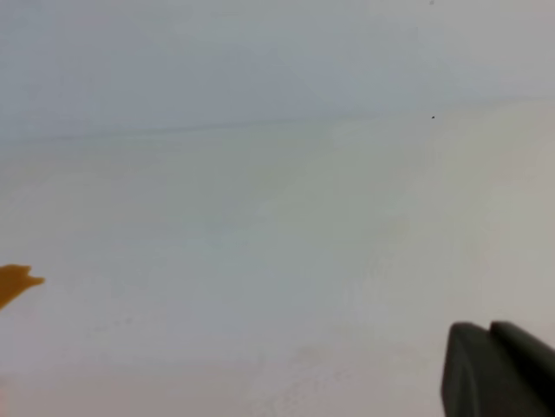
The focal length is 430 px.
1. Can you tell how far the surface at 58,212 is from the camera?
about 430 mm
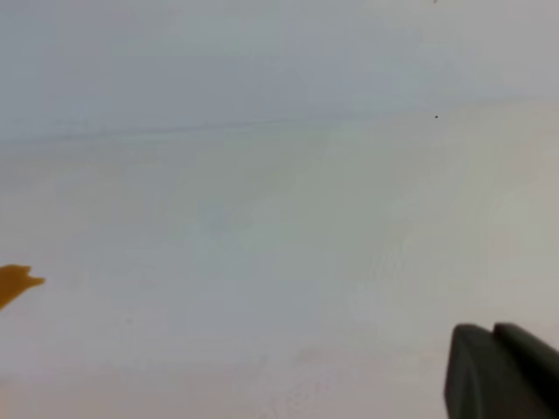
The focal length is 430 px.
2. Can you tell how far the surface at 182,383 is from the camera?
about 266 mm
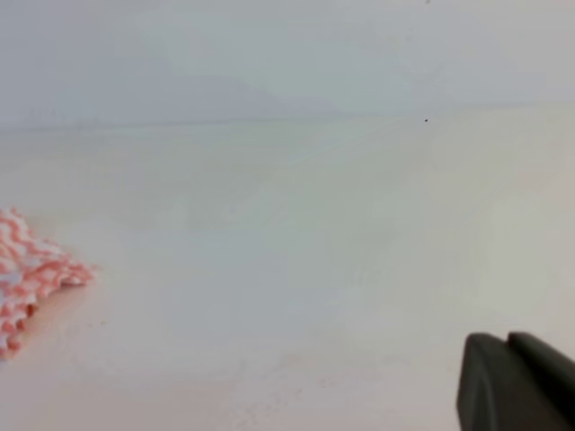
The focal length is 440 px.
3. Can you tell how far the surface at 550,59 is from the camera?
about 558 mm
